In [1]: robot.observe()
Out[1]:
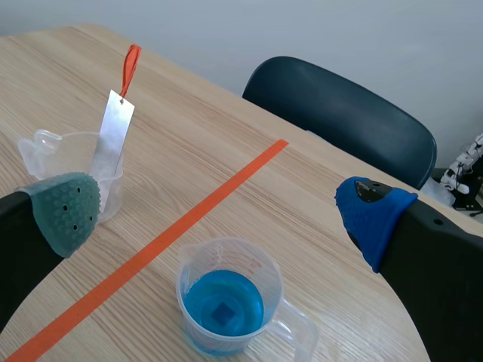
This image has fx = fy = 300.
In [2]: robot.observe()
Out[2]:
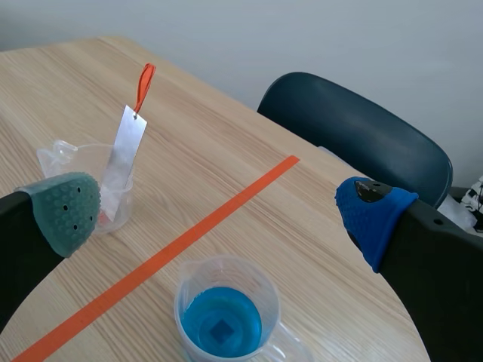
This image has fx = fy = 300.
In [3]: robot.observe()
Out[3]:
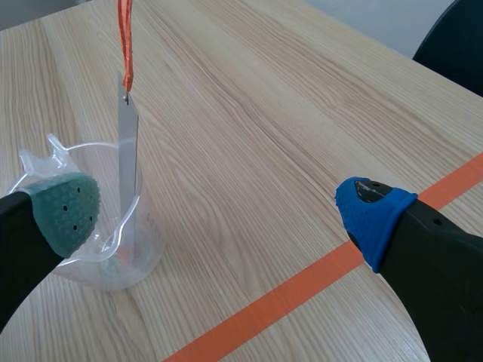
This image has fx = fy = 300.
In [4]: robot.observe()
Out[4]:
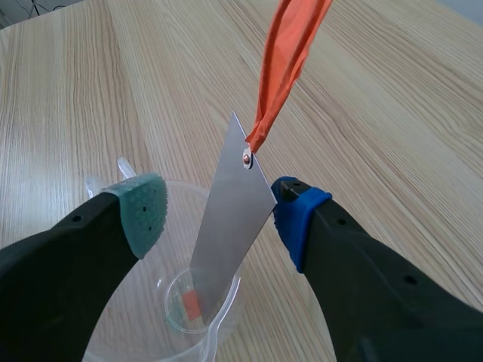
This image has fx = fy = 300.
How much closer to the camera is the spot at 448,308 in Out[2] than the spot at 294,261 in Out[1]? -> 0.313 m
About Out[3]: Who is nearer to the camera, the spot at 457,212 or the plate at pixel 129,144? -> the plate at pixel 129,144
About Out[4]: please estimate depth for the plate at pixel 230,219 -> 0.130 m
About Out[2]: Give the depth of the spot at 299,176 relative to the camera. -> 0.529 m
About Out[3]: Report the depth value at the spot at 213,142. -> 0.326 m
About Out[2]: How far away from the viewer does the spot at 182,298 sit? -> 0.265 m
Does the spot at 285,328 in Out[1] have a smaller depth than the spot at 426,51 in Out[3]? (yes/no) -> yes
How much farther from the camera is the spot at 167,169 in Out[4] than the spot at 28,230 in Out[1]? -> 0.209 m
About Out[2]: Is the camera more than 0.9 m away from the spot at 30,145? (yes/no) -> no
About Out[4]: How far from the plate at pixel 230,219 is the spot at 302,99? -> 0.222 m
